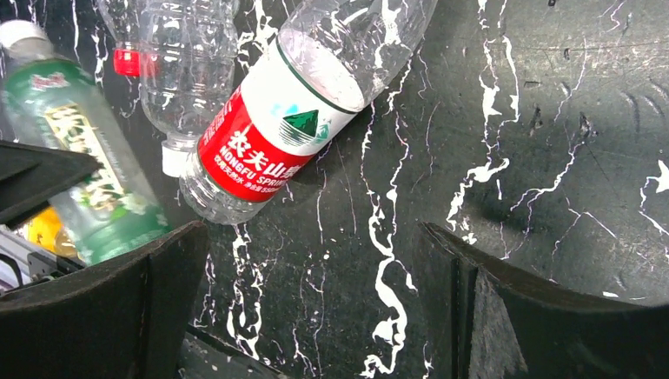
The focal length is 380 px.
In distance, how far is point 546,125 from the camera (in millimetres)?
191

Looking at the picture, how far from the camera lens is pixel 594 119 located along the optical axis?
18.1 centimetres

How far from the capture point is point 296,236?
0.288m

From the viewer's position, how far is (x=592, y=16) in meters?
0.174

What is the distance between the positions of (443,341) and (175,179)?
30.3 cm

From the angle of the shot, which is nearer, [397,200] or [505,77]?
[505,77]

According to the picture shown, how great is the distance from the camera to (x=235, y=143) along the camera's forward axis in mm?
216

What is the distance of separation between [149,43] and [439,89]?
0.630ft

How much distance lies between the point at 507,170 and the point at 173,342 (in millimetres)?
178

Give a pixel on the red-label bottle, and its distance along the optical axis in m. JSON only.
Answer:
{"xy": [264, 143], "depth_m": 0.211}

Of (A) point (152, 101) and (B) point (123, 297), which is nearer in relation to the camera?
(B) point (123, 297)

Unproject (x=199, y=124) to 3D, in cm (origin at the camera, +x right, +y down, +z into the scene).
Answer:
(-9.8, -4.7, 27.0)

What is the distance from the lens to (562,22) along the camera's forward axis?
18.0 centimetres

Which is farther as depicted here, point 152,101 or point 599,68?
point 152,101

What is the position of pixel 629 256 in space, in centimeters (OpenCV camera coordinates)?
(14.4, 3.3, 18.4)

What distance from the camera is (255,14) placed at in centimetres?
26.9

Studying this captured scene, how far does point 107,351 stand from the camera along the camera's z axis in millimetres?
82

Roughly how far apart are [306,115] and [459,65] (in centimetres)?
8.9
